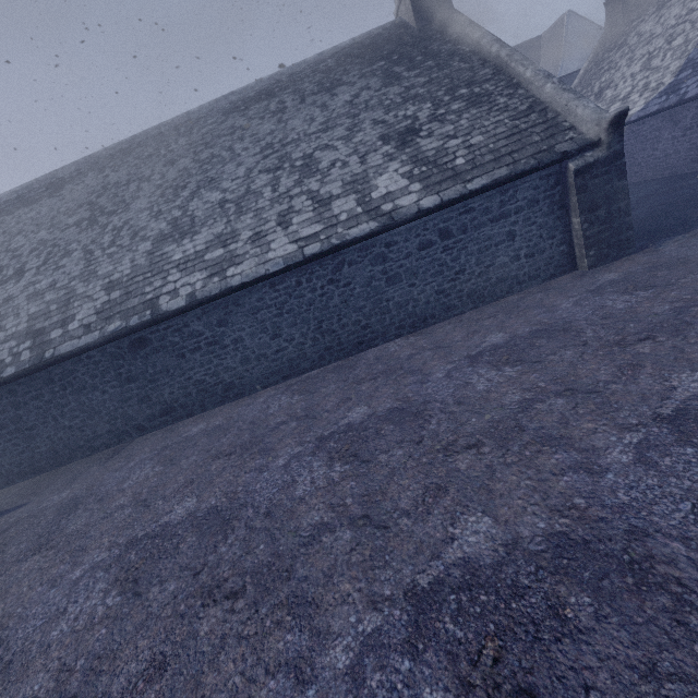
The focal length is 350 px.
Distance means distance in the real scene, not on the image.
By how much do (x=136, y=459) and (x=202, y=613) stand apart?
19.3 feet

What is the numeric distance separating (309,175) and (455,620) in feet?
33.4

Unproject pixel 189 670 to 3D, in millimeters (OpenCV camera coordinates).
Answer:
(-1500, 3014, 3275)

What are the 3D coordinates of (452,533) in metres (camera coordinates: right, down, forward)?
(1.05, 1.88, 3.56)

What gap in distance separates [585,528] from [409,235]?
714 cm

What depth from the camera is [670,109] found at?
14.9 m

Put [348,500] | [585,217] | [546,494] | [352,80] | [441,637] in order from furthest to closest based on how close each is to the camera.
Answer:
[352,80], [585,217], [348,500], [546,494], [441,637]

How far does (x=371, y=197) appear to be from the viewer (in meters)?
8.92

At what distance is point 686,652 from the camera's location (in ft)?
7.23

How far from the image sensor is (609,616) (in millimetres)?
2504

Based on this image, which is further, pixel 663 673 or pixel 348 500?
pixel 348 500

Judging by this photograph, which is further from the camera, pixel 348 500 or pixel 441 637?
pixel 348 500

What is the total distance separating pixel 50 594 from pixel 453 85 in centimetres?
1433

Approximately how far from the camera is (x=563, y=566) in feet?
9.54

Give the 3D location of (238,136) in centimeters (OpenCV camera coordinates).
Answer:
(-366, -701, 1154)

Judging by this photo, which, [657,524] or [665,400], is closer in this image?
[657,524]

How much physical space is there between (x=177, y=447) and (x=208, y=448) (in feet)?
4.10

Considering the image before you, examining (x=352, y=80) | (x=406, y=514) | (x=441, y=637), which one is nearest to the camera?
(x=441, y=637)

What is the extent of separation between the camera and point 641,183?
1666 centimetres

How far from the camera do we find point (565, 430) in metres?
4.27

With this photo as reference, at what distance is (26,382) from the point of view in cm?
927

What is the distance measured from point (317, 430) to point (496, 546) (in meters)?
3.82

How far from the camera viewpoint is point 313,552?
13.1ft
